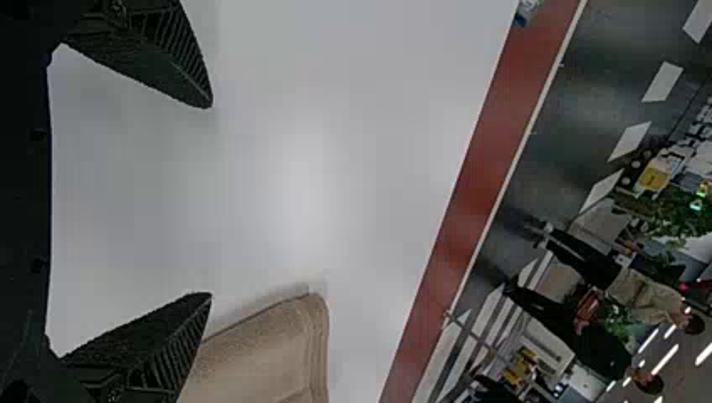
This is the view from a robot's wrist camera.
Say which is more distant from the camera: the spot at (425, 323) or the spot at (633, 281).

The spot at (633, 281)

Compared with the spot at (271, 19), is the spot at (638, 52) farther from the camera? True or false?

True

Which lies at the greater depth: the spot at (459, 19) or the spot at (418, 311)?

The spot at (418, 311)

